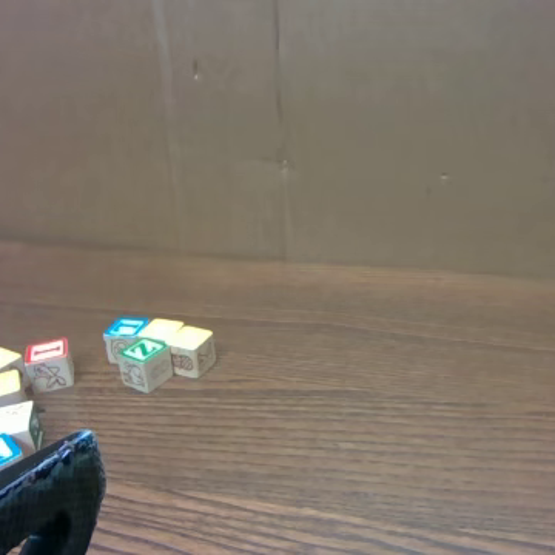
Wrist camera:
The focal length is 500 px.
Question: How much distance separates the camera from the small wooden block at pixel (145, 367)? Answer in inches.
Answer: 15.6 in

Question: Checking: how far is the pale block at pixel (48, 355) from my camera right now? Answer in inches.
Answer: 15.7 in

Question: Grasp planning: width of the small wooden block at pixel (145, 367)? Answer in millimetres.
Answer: 39 mm

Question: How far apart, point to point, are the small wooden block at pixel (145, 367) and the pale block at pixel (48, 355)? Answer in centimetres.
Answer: 8.0 cm

